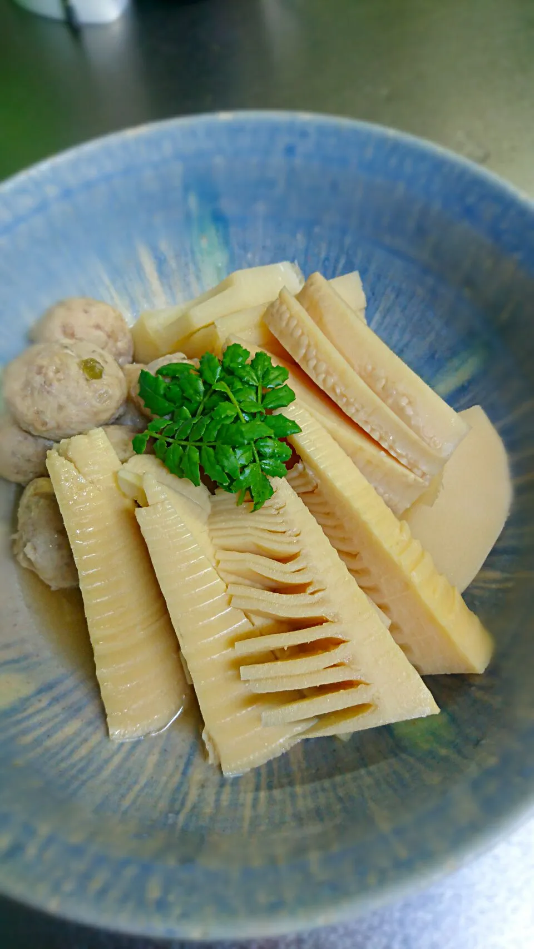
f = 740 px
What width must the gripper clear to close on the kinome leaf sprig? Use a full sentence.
The real width of the kinome leaf sprig is roughly 33 mm.
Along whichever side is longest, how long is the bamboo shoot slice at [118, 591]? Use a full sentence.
Based on the photo, the length of the bamboo shoot slice at [118, 591] is estimated at 72 mm.
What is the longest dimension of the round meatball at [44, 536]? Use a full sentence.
The estimate for the length of the round meatball at [44, 536] is 29 mm.
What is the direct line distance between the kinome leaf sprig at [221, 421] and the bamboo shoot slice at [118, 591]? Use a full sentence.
The distance of the kinome leaf sprig at [221, 421] from the bamboo shoot slice at [118, 591] is about 48 mm.
